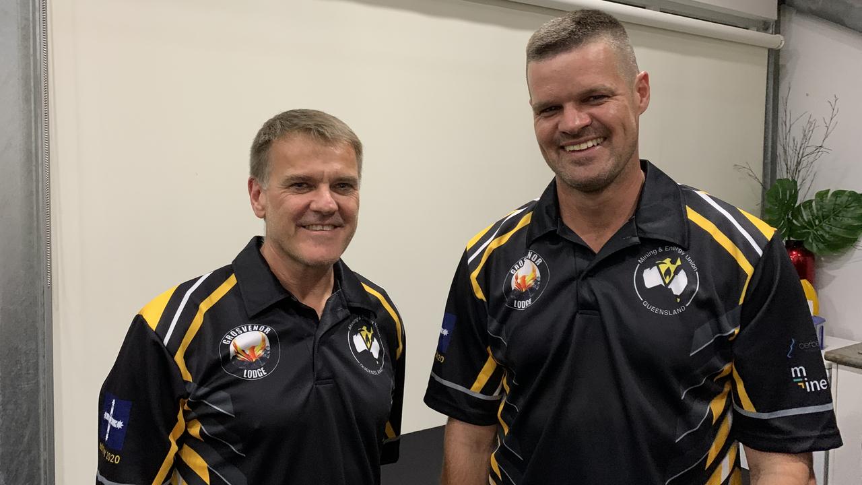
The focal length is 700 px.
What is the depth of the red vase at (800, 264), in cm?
340.6
